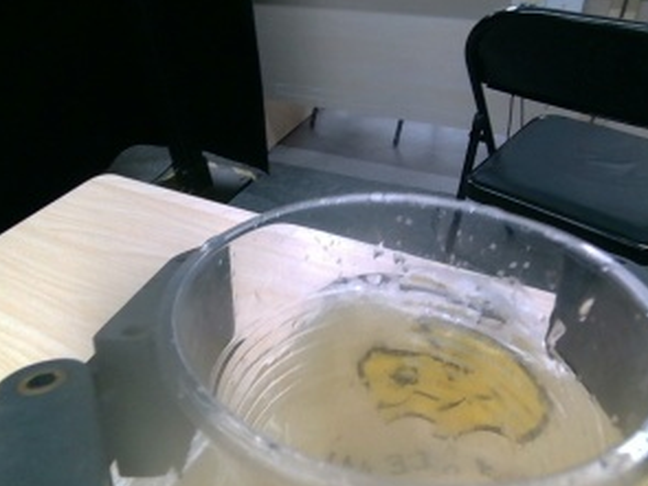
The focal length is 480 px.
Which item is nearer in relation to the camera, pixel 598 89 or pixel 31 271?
pixel 31 271

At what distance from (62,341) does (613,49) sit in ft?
2.623

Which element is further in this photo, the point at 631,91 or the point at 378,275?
the point at 631,91

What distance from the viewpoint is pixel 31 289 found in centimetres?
48.9

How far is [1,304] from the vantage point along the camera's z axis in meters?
0.476

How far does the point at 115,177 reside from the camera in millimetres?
649

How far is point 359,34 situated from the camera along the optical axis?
5.114 feet

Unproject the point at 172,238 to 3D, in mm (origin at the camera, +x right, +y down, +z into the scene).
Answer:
(-165, -5, 534)

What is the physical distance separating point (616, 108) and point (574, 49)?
127 mm

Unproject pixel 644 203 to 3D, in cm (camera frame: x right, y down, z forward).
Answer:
(60.5, -7.4, 86.2)

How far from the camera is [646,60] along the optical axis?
663 mm

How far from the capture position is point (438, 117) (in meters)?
1.610

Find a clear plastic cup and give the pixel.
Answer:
[414, 344]

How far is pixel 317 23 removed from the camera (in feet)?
5.237

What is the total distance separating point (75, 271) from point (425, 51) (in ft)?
4.320

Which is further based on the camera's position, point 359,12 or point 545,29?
point 359,12

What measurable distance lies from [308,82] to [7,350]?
4.917 feet

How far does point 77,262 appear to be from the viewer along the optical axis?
51.5cm
